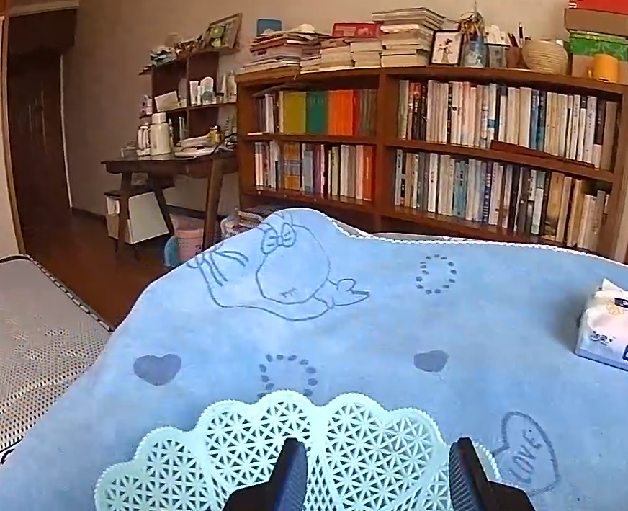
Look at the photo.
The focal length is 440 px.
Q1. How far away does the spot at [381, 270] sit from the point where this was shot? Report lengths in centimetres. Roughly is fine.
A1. ~52 centimetres.

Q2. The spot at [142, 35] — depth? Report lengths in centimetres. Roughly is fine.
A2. ~308 centimetres.

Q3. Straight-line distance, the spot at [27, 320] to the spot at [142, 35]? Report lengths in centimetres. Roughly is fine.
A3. ~271 centimetres.

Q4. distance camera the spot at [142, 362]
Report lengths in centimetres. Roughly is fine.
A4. ~29 centimetres.

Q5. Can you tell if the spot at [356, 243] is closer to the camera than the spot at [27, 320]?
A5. Yes.

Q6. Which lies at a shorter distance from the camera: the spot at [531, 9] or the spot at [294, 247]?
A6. The spot at [294, 247].

